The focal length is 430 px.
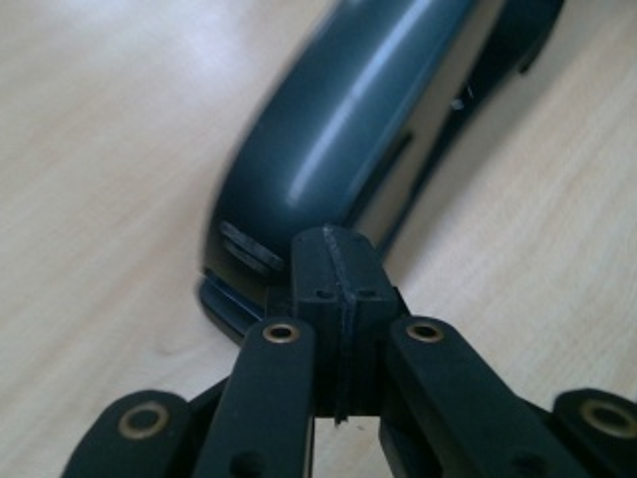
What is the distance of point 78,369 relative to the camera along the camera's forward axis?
0.498 feet

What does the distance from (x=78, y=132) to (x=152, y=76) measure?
0.163 feet

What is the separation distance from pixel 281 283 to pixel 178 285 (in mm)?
74

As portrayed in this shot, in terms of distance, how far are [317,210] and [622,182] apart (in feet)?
0.477

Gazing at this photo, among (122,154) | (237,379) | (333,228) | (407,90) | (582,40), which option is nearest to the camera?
(237,379)

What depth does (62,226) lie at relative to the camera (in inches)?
7.18

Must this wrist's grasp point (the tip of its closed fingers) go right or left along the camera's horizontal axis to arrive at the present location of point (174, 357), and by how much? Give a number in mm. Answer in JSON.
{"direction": "left", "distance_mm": 52}

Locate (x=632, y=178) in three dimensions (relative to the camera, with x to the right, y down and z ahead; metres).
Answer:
(0.126, -0.025, 0.185)

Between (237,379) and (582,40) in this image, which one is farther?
(582,40)

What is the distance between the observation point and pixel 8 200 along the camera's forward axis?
19.0 cm

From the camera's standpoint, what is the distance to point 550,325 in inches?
6.15

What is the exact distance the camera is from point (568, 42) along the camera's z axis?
22.5 cm

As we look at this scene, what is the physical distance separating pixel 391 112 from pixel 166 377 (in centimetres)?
11.6

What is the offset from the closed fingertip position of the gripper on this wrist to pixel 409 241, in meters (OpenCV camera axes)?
(0.035, -0.006, 0.060)

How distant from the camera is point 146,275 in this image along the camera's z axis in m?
0.170

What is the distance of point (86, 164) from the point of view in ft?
0.653

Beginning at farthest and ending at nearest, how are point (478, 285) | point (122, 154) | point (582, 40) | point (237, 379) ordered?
point (582, 40) > point (122, 154) > point (478, 285) > point (237, 379)

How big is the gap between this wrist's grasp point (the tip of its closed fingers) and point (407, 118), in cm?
5.1

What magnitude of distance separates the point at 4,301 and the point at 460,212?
18.9cm

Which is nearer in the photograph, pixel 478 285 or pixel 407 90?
pixel 407 90

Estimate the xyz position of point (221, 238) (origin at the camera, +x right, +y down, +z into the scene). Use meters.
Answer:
(-0.029, 0.000, 0.129)

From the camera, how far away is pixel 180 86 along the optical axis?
222 mm

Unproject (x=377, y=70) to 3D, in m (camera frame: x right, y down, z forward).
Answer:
(0.016, -0.047, 0.124)

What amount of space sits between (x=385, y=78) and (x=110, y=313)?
130 mm

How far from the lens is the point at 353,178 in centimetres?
12.0

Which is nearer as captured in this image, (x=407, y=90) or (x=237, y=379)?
(x=237, y=379)

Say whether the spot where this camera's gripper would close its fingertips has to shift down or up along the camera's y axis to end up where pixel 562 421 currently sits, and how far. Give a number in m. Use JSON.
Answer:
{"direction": "down", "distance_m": 0.017}
